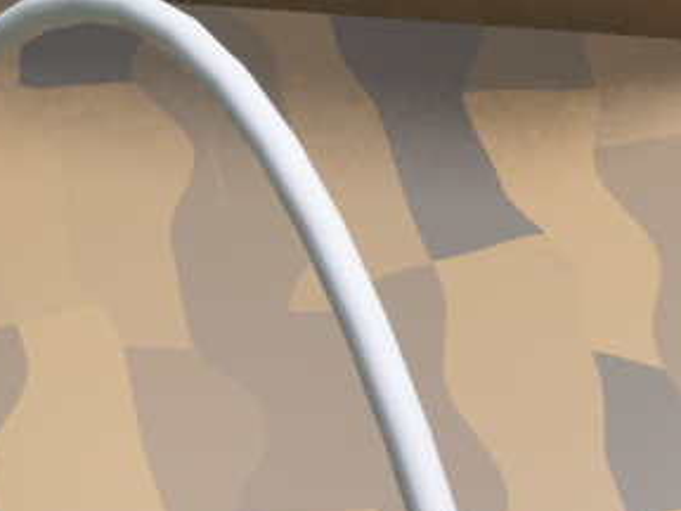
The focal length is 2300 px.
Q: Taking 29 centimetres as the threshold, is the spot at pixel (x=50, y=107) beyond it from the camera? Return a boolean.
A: true
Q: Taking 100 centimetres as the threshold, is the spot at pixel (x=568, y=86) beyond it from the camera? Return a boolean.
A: false
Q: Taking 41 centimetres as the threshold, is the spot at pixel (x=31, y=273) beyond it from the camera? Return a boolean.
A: true
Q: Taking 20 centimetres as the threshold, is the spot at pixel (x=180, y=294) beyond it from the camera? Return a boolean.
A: true
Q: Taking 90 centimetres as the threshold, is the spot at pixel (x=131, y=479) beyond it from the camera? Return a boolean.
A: false
